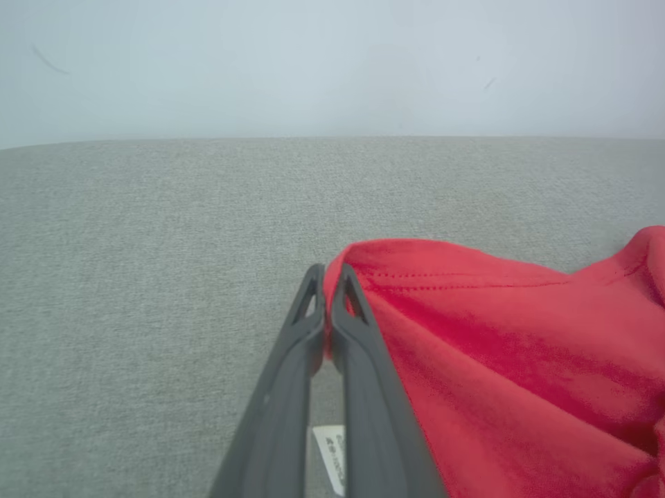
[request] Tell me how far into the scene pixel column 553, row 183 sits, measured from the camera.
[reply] about 11.7 inches
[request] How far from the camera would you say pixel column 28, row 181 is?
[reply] about 9.6 inches
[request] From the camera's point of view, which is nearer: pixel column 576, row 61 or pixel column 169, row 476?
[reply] pixel column 169, row 476
